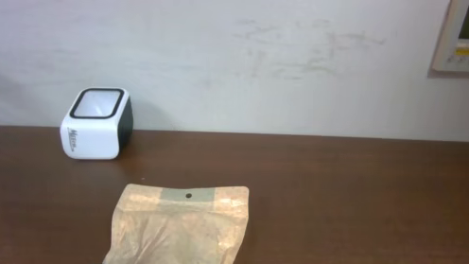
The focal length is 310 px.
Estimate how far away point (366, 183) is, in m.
0.476
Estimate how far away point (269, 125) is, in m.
0.635
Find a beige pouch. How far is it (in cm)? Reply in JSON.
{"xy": [178, 226], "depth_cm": 32.6}
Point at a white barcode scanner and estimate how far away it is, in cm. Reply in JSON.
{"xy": [95, 131], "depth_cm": 48.5}
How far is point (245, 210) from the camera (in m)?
0.357
